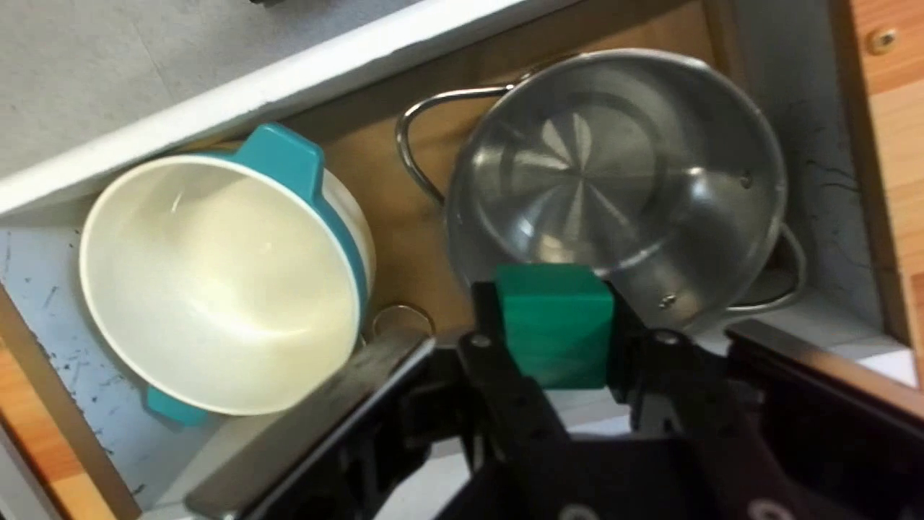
Query: Looking at the green block, how wide is it in centimeters? Round it. Digits only.
Result: 3
Query: Which is nearest the camera out of the cream pot located at (216, 289) and the green block?
Result: green block
Query: How much distance separates the camera from the empty steel pot located at (606, 165) in centimeters? Round it. Digits only.
Result: 23
